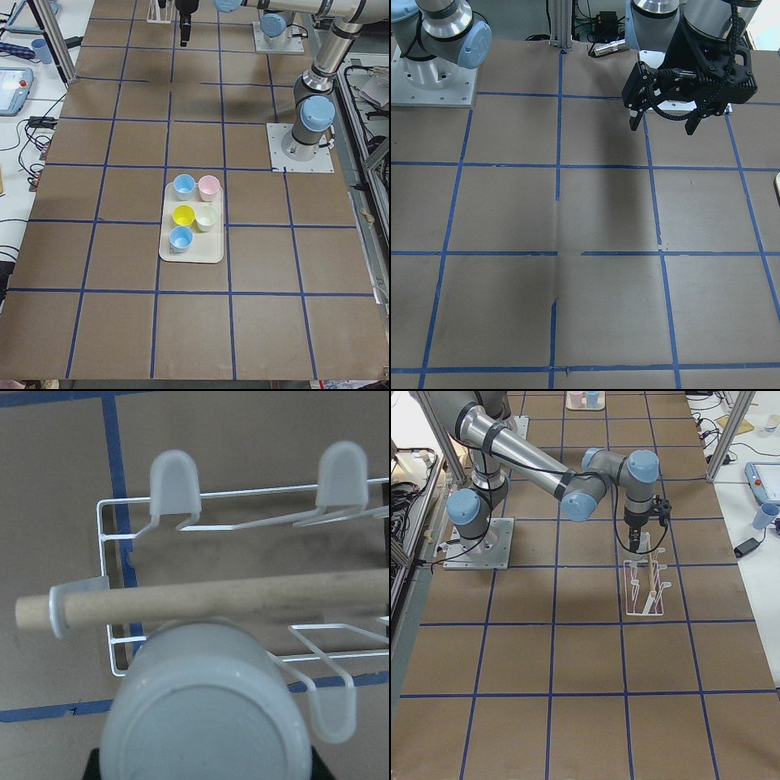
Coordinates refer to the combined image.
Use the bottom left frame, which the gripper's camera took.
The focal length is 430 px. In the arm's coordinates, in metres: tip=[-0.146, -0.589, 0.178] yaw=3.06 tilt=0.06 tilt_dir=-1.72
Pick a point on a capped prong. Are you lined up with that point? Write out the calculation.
Capped prong: at (330, 714)
Going straight down, the gripper lands at: (201, 771)
Error right in the picture ≈ 0.056 m
Error up in the picture ≈ 0.014 m
Picture right, in the arm's axes = (cos(yaw), sin(yaw)) = (cos(3.06), sin(3.06)) = (-0.997, 0.082)
Picture up, in the arm's axes = (-sin(yaw), cos(yaw)) = (-0.082, -0.997)
Move = error right × picture right + error up × picture up = 0.056 × (-0.997, 0.082) + 0.014 × (-0.082, -0.997) = (-0.057, -0.009) m
Goal = tip + move = (-0.146, -0.589) + (-0.057, -0.009) = (-0.203, -0.598) m
Distance to move = √((-0.057)² + (-0.009)²) = 0.058 m
Lined up (within 0.02 m)? 0.058 ≥ 0.02, so no
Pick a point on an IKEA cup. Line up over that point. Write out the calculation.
IKEA cup: at (205, 733)
Going straight down, the gripper lands at: (201, 771)
Error right in the picture ≈ -0.001 m
Error up in the picture ≈ 0.021 m
Picture right, in the arm's axes = (cos(yaw), sin(yaw)) = (cos(3.06), sin(3.06)) = (-0.997, 0.082)
Picture up, in the arm's axes = (-sin(yaw), cos(yaw)) = (-0.082, -0.997)
Move = error right × picture right + error up × picture up = -0.001 × (-0.997, 0.082) + 0.021 × (-0.082, -0.997) = (-0.001, -0.021) m
Goal = tip + move = (-0.146, -0.589) + (-0.001, -0.021) = (-0.147, -0.610) m
Distance to move = √((-0.001)² + (-0.021)²) = 0.021 m
Lined up before moving (within 0.02 m)? 0.021 ≥ 0.02, so no
